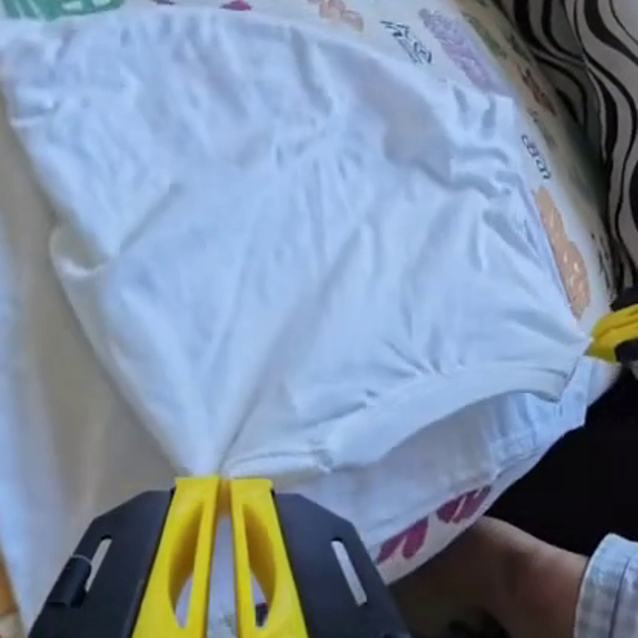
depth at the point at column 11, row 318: 8 inches
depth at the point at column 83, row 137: 9 inches
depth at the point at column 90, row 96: 9 inches
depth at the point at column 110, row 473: 8 inches
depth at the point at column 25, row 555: 6 inches
